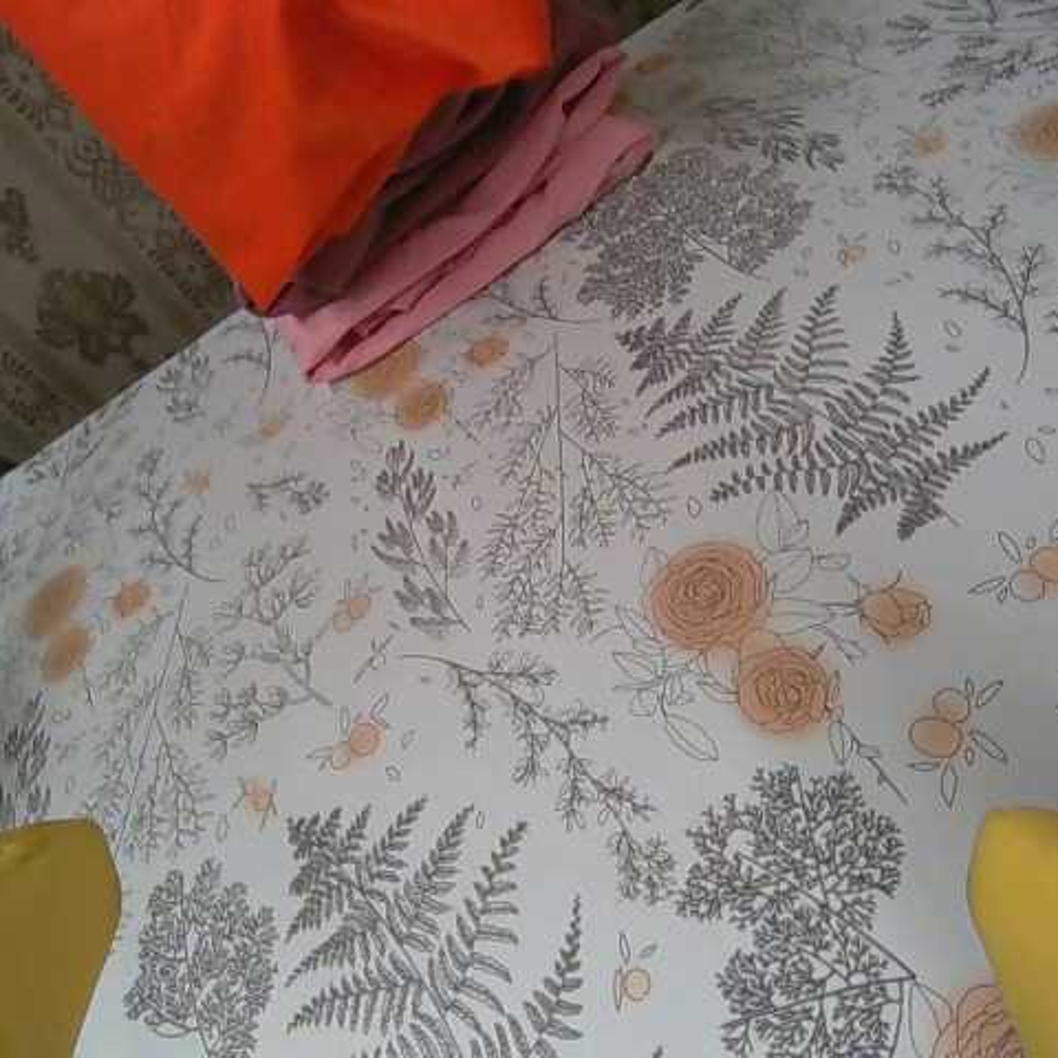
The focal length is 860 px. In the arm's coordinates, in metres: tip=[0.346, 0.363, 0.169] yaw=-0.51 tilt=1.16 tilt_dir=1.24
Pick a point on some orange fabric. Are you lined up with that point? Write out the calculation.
Orange fabric: at (250, 109)
Going straight down, the gripper lands at: (780, 1048)
Offset right in the image ≈ -0.108 m
Offset up in the image ≈ 0.275 m
Image right, in the arm's axes = (cos(yaw), sin(yaw)) = (cos(-0.51), sin(-0.51)) = (0.873, -0.488)
Image up, in the arm's axes = (-sin(yaw), cos(yaw)) = (0.488, 0.873)
Move = offset right × image right + offset up × image up = -0.108 × (0.873, -0.488) + 0.275 × (0.488, 0.873) = (0.040, 0.293) m
Target = tip + move = (0.346, 0.363) + (0.040, 0.293) = (0.386, 0.656) m
Distance to move = √(0.040² + 0.293²) = 0.296 m
Lined up (within 0.02 m)? 0.296 ≥ 0.02, so no
